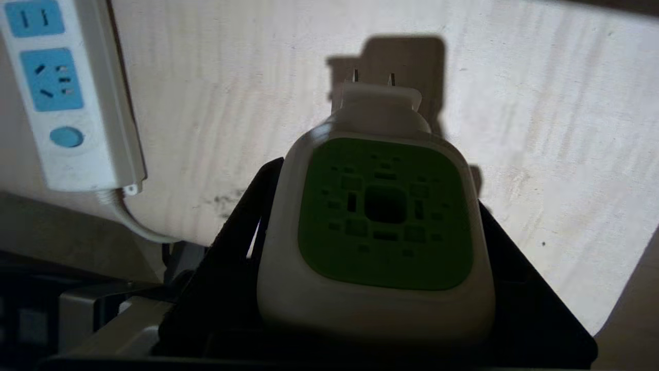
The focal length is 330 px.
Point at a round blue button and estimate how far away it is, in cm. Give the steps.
Location: (66, 136)
Edge pixels: (50, 137), (83, 137)
Span in the image = 83 - 50 = 33 px
Physical span ~ 2.2 cm
Depth = focal length * physical span / span in the image = 330 * 2.2 / 33 = 22.0 cm
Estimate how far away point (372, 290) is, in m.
0.066
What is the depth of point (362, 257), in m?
0.069
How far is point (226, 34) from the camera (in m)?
0.209
